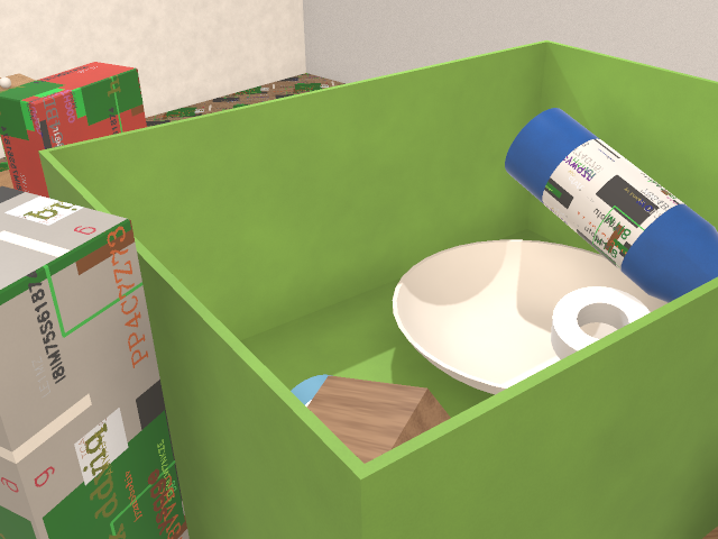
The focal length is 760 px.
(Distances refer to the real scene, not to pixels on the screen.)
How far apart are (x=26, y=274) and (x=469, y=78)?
0.413m

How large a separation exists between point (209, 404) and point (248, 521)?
1.92 inches

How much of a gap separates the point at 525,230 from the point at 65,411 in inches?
19.73

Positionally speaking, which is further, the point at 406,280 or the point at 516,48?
the point at 516,48

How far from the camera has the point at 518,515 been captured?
26.0cm

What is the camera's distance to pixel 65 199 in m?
0.393

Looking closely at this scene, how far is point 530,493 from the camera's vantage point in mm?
259

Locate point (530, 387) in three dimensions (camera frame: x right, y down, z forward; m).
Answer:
(0.052, 0.036, 0.231)

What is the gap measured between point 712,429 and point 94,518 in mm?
263

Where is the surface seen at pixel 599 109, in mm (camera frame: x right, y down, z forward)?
(185, -123, 585)

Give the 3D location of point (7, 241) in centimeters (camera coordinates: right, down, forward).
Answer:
(-11.7, -0.9, 25.4)

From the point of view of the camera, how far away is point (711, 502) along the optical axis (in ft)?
1.235

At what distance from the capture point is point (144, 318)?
28.7 centimetres

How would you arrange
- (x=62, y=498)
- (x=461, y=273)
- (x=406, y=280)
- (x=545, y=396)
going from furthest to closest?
(x=461, y=273), (x=406, y=280), (x=62, y=498), (x=545, y=396)

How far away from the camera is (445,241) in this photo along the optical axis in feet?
2.073

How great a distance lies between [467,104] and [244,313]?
0.762 feet

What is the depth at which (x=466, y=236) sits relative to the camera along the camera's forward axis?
644 mm

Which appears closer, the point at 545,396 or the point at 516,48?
the point at 545,396

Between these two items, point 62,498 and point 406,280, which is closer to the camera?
point 62,498

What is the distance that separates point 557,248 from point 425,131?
134 mm

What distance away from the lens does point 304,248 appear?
0.545 meters

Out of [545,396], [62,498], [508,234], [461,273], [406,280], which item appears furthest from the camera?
[508,234]

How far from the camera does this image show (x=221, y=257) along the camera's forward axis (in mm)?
506
